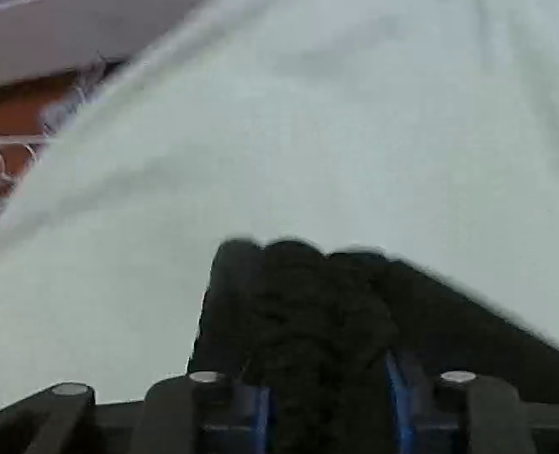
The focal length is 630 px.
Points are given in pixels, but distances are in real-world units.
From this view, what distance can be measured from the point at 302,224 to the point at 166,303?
6.1 cm

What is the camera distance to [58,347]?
226mm

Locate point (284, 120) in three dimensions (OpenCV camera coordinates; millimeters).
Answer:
(2, -47, 277)

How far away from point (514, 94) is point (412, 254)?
100 millimetres

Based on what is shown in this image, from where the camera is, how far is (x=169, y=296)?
9.20 inches

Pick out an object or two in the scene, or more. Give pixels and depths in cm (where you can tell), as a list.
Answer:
- pale green bed sheet (457, 124): 26.5 cm
- grey board (64, 14): 95.0 cm
- bunched black knitted garment (319, 316)

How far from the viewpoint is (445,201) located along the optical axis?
0.243 metres

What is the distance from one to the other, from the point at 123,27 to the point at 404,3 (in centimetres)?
77.6

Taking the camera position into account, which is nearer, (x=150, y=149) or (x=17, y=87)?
(x=150, y=149)

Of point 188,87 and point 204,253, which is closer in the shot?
point 204,253

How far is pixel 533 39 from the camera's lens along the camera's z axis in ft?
0.951

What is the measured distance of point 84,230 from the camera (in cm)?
25.5

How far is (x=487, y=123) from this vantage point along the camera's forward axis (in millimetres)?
264

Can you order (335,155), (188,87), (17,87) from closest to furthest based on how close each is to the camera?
1. (335,155)
2. (188,87)
3. (17,87)

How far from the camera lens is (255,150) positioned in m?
0.269

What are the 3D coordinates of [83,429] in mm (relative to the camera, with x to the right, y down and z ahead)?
(-30, 31, 90)

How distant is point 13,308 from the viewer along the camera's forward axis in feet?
0.781

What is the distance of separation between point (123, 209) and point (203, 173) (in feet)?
0.122
